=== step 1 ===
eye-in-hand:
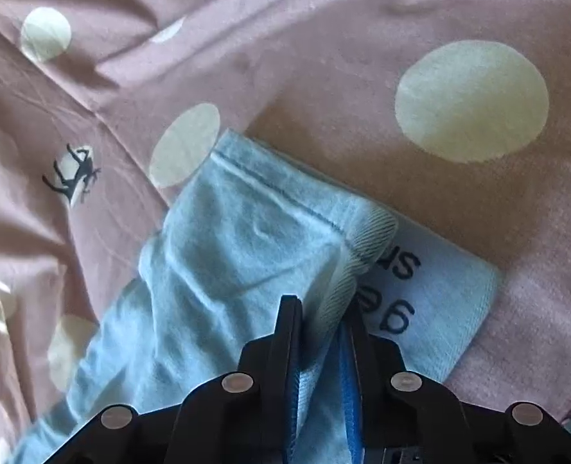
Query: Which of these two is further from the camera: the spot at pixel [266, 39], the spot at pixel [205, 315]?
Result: The spot at pixel [266, 39]
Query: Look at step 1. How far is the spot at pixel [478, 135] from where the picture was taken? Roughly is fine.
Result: 145 mm
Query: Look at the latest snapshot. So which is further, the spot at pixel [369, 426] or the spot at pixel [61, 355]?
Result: The spot at pixel [61, 355]
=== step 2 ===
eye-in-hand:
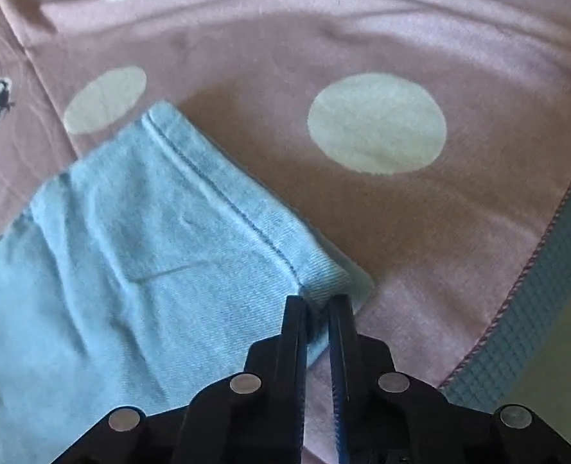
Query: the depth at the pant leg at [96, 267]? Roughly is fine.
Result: 168 mm
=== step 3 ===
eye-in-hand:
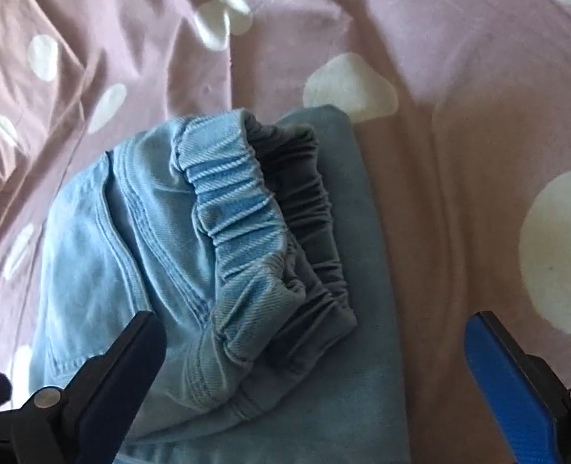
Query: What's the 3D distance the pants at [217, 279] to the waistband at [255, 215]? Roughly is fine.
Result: 27 mm
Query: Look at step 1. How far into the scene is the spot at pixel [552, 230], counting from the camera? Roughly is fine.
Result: 119 mm
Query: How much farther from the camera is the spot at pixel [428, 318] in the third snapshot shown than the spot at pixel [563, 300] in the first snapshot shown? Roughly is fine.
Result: 50 mm
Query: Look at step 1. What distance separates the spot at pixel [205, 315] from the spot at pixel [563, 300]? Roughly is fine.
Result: 140 mm
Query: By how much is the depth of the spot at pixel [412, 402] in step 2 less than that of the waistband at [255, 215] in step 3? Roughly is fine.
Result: 62 mm
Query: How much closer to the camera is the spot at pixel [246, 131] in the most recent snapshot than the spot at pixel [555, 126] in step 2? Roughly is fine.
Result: 36 mm
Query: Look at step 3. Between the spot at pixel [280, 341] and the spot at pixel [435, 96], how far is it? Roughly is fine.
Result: 158 mm
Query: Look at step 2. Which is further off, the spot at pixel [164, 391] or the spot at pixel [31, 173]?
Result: The spot at pixel [31, 173]
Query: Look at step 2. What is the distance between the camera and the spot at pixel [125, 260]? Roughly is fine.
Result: 165 mm
